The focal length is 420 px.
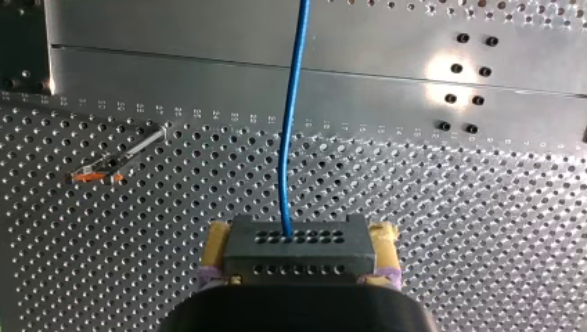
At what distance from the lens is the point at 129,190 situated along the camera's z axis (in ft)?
1.544

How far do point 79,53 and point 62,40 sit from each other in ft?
0.063

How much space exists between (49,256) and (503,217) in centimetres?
53.5

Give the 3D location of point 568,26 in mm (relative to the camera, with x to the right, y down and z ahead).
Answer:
(277, -153, 422)

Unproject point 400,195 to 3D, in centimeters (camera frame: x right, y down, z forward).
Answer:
(12.1, 2.1, 47.8)

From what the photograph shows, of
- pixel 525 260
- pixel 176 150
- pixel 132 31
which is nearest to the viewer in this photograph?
pixel 132 31

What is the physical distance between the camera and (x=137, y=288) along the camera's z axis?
51.0cm

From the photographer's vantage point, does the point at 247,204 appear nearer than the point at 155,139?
No

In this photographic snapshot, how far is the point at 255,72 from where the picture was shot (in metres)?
0.433

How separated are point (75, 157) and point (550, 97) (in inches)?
20.27

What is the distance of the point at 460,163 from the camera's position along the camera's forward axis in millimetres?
466

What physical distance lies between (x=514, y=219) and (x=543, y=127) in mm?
109

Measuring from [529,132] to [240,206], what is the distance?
0.330 meters

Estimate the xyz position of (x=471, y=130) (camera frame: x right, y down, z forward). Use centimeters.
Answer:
(19.0, -5.1, 45.2)

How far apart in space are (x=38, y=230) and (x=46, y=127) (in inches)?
4.87

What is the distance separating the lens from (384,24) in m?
0.420

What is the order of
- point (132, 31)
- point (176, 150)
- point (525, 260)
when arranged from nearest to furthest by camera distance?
point (132, 31) → point (176, 150) → point (525, 260)

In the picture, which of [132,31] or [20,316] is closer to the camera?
[132,31]

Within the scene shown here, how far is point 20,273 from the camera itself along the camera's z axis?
0.501 m

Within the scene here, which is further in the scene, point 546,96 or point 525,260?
point 525,260

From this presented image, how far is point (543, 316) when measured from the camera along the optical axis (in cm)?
53.0

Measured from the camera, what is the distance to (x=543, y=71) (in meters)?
0.436

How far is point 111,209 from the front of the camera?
478 millimetres
